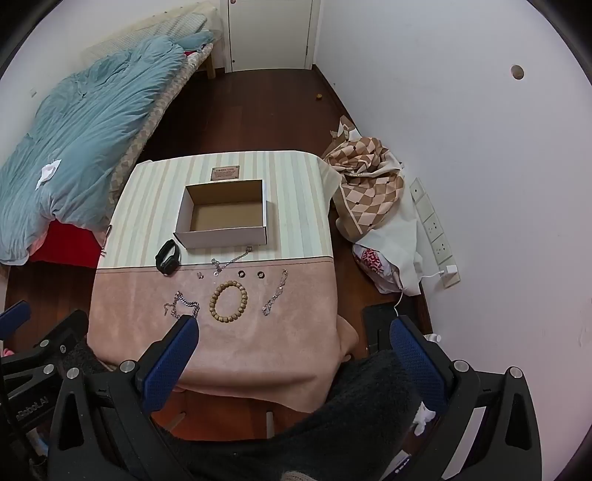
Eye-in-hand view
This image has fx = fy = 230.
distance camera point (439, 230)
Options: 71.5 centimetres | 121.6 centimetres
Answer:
71.5 centimetres
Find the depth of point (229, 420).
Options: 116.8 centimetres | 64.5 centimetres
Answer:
64.5 centimetres
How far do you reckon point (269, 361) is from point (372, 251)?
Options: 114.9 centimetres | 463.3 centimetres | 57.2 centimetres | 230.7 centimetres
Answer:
57.2 centimetres
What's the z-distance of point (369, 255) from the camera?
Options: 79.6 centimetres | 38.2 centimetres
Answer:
79.6 centimetres
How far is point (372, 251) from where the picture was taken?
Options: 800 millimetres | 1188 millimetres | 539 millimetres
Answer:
800 millimetres
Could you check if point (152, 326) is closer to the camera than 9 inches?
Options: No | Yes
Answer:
No
